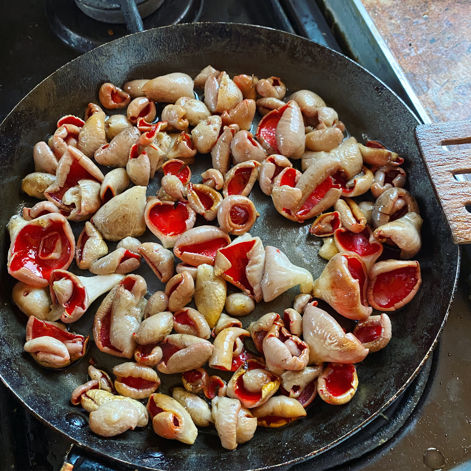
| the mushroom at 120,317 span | 0.05 meters |
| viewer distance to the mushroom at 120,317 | 0.38 meters |
